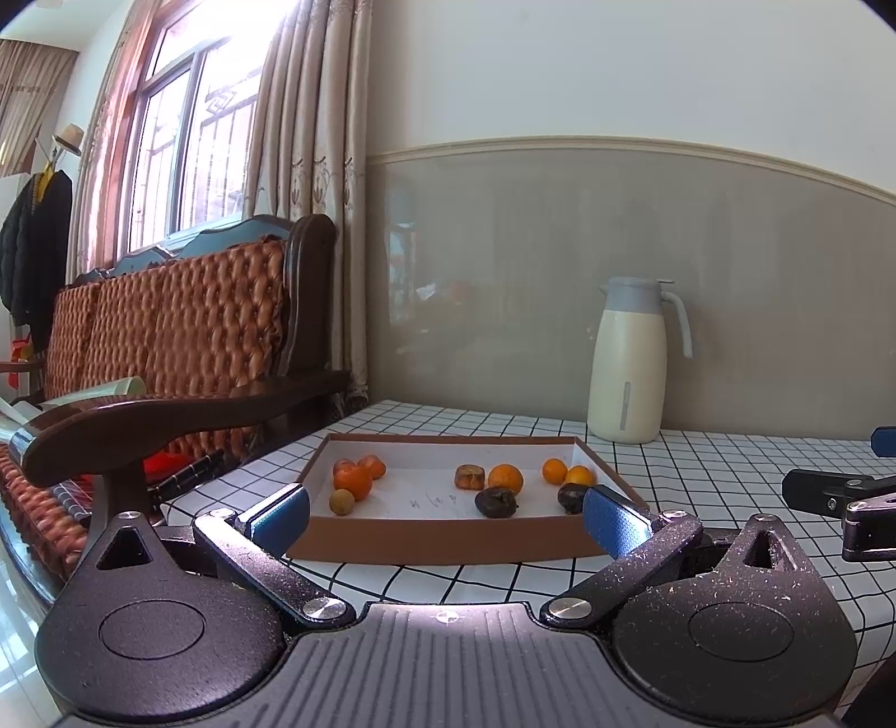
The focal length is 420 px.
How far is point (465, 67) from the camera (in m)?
0.76
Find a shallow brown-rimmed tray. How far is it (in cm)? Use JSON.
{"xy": [378, 529], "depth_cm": 32.5}
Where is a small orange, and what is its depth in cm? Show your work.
Position in the image: (505, 476)
Opposite edges: (489, 472), (523, 482)
Size in pixels = sqrt((523 - 489)^2 + (482 - 472)^2) = 35 px
Actual size: about 3.9 cm
Distance = focal length * actual size / size in pixels = 420 * 3.9 / 35 = 46.8 cm
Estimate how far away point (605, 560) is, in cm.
33.6
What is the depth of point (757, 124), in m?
0.56
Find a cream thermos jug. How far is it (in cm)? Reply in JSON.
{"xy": [626, 395], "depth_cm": 62.7}
